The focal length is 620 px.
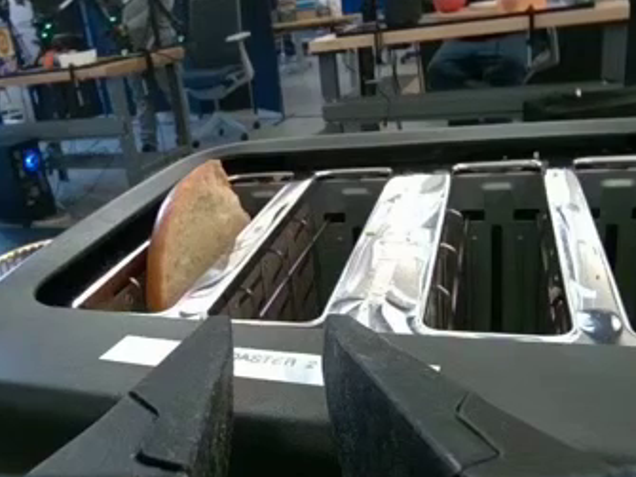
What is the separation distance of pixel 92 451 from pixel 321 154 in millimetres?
217

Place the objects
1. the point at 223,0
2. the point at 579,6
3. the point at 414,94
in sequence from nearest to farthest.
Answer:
the point at 579,6 → the point at 414,94 → the point at 223,0

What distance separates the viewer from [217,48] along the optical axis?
3367 mm

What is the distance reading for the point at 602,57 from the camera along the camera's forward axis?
7.609ft

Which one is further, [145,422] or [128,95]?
[128,95]

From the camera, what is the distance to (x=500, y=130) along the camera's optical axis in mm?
280

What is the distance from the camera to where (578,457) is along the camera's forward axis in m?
0.064

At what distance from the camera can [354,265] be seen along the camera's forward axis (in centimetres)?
16.9

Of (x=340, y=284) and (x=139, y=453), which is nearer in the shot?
(x=139, y=453)

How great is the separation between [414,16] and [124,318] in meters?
2.479

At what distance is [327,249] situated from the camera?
0.818 ft

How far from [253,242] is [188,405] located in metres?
0.128

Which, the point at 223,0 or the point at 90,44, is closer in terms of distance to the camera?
the point at 90,44

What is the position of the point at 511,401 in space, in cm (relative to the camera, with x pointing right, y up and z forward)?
(3.0, -2.6, 10.1)

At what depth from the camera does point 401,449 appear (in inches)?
2.92

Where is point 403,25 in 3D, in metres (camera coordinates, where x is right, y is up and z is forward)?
(0.314, 0.808, 2.407)

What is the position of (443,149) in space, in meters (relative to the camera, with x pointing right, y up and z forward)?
(0.052, 0.038, 0.272)

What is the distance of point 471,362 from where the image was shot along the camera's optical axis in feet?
0.366

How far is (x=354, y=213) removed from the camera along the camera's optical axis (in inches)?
9.88

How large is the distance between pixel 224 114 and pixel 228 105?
2.68 inches

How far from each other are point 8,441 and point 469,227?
0.593 feet

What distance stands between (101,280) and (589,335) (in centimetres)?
12.7

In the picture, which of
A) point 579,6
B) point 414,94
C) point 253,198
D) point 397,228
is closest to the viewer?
point 397,228
